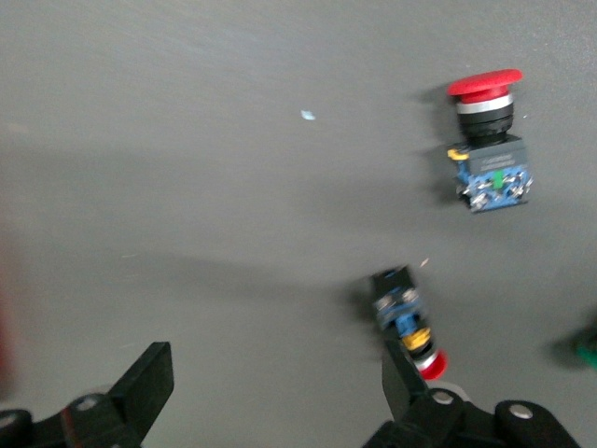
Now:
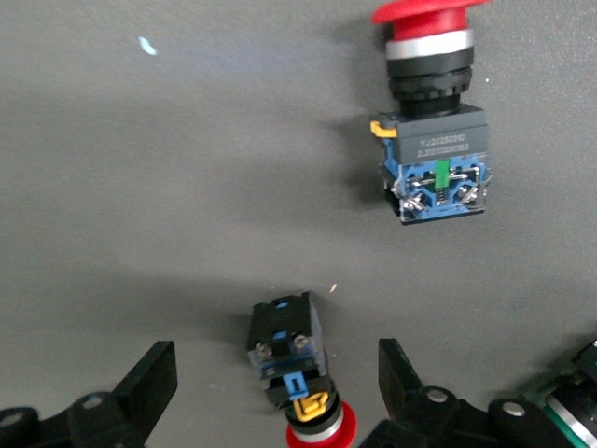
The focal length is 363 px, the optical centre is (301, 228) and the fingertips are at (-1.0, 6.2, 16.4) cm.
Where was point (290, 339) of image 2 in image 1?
[401, 292]
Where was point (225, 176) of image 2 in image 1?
[348, 191]
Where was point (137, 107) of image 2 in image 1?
[298, 151]
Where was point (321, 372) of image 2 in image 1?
[421, 317]
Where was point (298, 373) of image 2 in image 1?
[406, 317]
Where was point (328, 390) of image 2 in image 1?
[428, 328]
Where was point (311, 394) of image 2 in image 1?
[415, 332]
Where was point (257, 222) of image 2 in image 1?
[370, 220]
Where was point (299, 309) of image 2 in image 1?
[402, 276]
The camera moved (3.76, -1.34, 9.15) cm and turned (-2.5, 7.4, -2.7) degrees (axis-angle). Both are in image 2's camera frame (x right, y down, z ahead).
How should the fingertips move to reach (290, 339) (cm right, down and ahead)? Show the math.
Same point in image 1: (401, 292)
Lens distortion: small
Corrected for the turn = (401, 292) rotated by (2.5, -7.4, 2.7) degrees = (349, 278)
Parallax in y = 278 - 339 = -61 px
Pixels from centre = 278 - 228 = 50 px
Depth = (focal length * move down - pixels from centre * move ahead) / parallax = (363 * (-1.34) - 50 * 9.15) / (-61) = (-486.42 - 457.5) / (-61) = -943.92 / (-61) = 15.5 cm
Right of the camera = (x - centre x) * depth / focal length = (290 - 301) * 15.5 / 363 = -0.5 cm
Down from the camera = (y - centre y) * depth / focal length = (339 - 228) * 15.5 / 363 = 4.7 cm
From the fingertips = (right, down, depth) - fingertips = (-0.5, 4.7, 15.5) - (-1.0, 6.2, 16.4) = (0.5, -1.5, -0.9) cm
Would closing now pinch that exact spot? maybe
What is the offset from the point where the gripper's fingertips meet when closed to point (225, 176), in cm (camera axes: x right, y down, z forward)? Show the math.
Same point in image 1: (348, 191)
Lens distortion: small
Corrected for the turn = (348, 191) rotated by (2.5, -7.4, 2.7) degrees = (303, 176)
Parallax in x = 303 - 225 = 78 px
Pixels from centre = 303 - 301 = 2 px
Depth = (focal length * move right - pixels from centre * move ahead) / parallax = (363 * 3.76 - 2 * 9.15) / 78 = (1364.88 - 18.3) / 78 = 1346.58 / 78 = 17.3 cm
Right of the camera = (x - centre x) * depth / focal length = (225 - 301) * 17.3 / 363 = -3.6 cm
Down from the camera = (y - centre y) * depth / focal length = (176 - 228) * 17.3 / 363 = -2.5 cm
From the fingertips = (right, down, depth) - fingertips = (-3.6, -2.5, 17.3) - (-1.0, 6.2, 16.4) = (-2.6, -8.7, 0.9) cm
Would closing now pinch that exact spot? no
